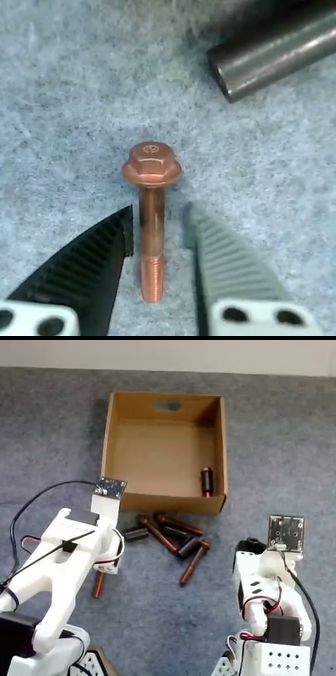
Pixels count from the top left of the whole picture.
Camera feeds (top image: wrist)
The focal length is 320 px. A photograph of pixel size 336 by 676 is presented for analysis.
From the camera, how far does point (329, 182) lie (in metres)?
0.12

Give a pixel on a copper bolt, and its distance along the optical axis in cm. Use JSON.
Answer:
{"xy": [150, 209], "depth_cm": 11.4}

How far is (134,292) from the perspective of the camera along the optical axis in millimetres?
144

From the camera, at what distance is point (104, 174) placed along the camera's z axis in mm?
118

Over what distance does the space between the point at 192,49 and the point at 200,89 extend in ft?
0.04

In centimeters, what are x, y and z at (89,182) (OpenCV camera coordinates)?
(-3.0, 0.6, 11.9)

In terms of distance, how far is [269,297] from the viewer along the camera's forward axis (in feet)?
0.26

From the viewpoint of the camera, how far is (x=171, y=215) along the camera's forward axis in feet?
0.41

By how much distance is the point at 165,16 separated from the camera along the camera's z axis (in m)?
0.10

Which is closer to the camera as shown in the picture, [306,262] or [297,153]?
[297,153]

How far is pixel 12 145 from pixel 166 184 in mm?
57

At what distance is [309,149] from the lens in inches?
4.59

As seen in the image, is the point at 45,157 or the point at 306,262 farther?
the point at 306,262

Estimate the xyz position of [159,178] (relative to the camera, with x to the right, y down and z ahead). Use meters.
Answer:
(-0.003, 0.003, 0.105)

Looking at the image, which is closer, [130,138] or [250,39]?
[250,39]

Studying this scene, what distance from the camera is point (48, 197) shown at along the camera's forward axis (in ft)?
0.40
